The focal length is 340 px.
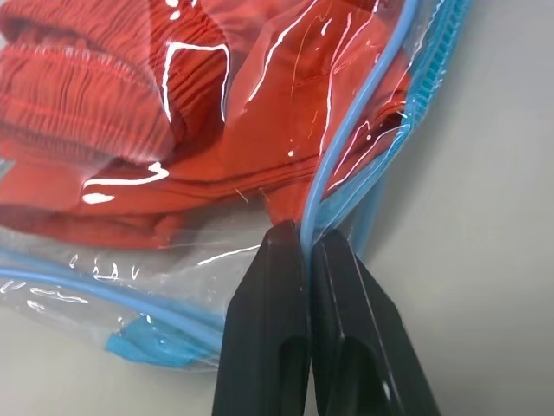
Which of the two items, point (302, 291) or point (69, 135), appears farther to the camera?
point (69, 135)

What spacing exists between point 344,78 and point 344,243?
2.01 inches

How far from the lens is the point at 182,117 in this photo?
113 mm

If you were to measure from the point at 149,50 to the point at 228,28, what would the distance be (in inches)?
1.12

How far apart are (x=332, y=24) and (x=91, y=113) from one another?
0.09 metres

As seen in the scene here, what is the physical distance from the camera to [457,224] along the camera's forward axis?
0.10m

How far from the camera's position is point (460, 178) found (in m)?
0.10

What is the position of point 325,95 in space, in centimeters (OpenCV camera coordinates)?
(1.4, -3.4, 10.1)

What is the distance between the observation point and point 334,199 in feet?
0.30

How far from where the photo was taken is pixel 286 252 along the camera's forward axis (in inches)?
2.90

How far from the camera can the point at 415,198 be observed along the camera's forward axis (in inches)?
4.27

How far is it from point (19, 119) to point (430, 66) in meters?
0.14

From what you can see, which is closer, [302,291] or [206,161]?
[302,291]

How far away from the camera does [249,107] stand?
0.11 meters

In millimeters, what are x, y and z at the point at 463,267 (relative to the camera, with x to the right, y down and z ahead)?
(56, 17, 102)

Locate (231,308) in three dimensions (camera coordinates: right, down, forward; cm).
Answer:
(-0.9, 1.9, 6.6)

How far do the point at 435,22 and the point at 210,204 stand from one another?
0.09 m

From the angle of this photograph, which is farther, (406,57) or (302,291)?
(406,57)

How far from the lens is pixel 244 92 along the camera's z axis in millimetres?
108

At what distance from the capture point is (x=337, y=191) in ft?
0.30

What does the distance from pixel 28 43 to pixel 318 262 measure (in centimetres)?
12.9
